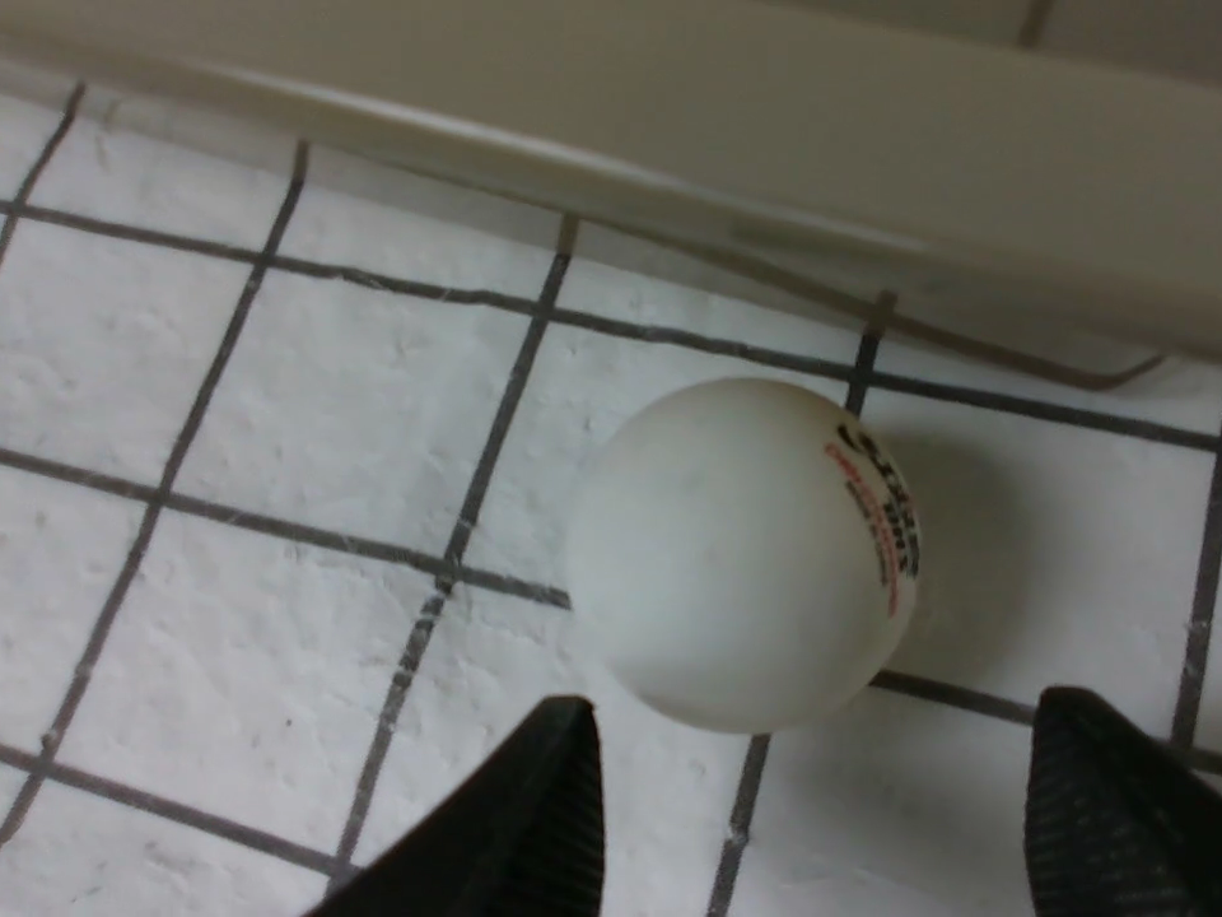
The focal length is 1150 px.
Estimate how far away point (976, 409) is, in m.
0.153
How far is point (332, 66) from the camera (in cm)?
7.2
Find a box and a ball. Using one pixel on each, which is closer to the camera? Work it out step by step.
Box: at (951, 255), depth ≈ 6.2 cm
Ball: at (741, 554), depth ≈ 11.4 cm
Depths: 6.2 < 11.4
Closer to the camera: box
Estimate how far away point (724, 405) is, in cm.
12.2
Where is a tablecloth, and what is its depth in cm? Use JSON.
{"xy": [315, 382], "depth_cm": 17.0}
